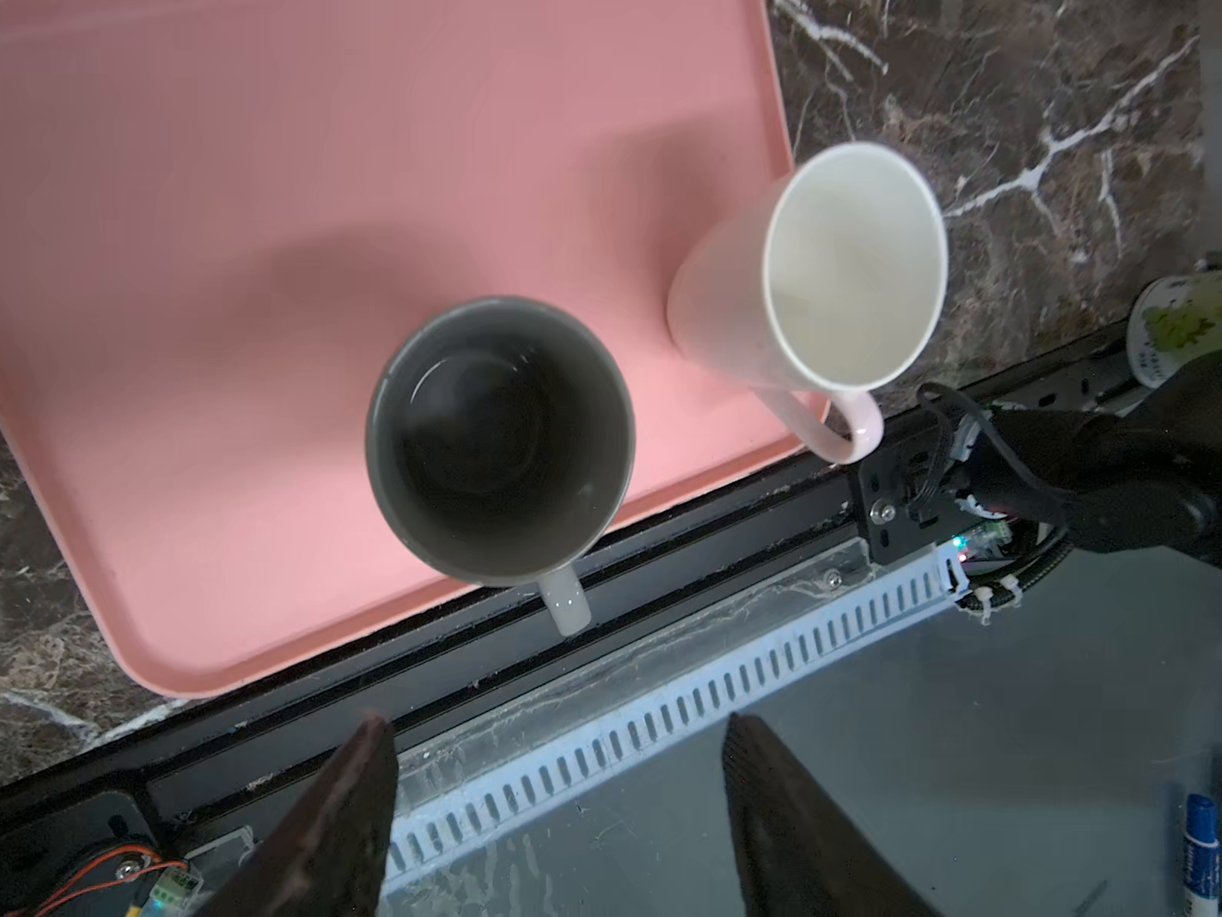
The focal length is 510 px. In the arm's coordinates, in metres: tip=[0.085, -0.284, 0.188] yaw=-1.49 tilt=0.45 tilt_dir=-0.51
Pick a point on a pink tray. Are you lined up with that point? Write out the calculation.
Pink tray: pixel (189, 238)
Going straight down, the gripper lands at: (462, 532)
Gap right in the picture ≈ -0.113 m
Gap up in the picture ≈ 0.128 m
Picture right, in the arm's axes = (cos(yaw), sin(yaw)) = (cos(-1.49), sin(-1.49)) = (0.081, -0.997)
Picture up, in the arm's axes = (-sin(yaw), cos(yaw)) = (0.997, 0.081)
Move = gap right · picture right + gap up · picture up = -0.113 · (0.081, -0.997) + 0.128 · (0.997, 0.081) = (0.118, 0.123) m
Goal = tip + move = (0.085, -0.284) + (0.118, 0.123) = (0.203, -0.161) m
Distance to move = √(0.118² + 0.123²) = 0.170 m
Lined up (within 0.02 m)? 0.170 ≥ 0.02, so no
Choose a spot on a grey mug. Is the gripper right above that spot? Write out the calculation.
Grey mug: pixel (498, 444)
Going straight down, the gripper lands at: (462, 532)
Gap right in the picture ≈ 0.019 m
Gap up in the picture ≈ 0.043 m
Picture right, in the arm's axes = (cos(yaw), sin(yaw)) = (cos(-1.49), sin(-1.49)) = (0.081, -0.997)
Picture up, in the arm's axes = (-sin(yaw), cos(yaw)) = (0.997, 0.081)
Move = gap right · picture right + gap up · picture up = 0.019 · (0.081, -0.997) + 0.043 · (0.997, 0.081) = (0.044, -0.015) m
Goal = tip + move = (0.085, -0.284) + (0.044, -0.015) = (0.129, -0.299) m
Distance to move = √(0.044² + (-0.015)²) = 0.046 m
Lined up (within 0.02 m)? 0.046 ≥ 0.02, so no
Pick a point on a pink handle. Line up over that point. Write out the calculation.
Pink handle: pixel (864, 429)
Going straight down, the gripper lands at: (462, 532)
Gap right in the picture ≈ 0.156 m
Gap up in the picture ≈ 0.052 m
Picture right, in the arm's axes = (cos(yaw), sin(yaw)) = (cos(-1.49), sin(-1.49)) = (0.081, -0.997)
Picture up, in the arm's axes = (-sin(yaw), cos(yaw)) = (0.997, 0.081)
Move = gap right · picture right + gap up · picture up = 0.156 · (0.081, -0.997) + 0.052 · (0.997, 0.081) = (0.064, -0.151) m
Goal = tip + move = (0.085, -0.284) + (0.064, -0.151) = (0.149, -0.435) m
Distance to move = √(0.064² + (-0.151)²) = 0.164 m
Lined up already (within 0.02 m)? 0.164 ≥ 0.02, so no
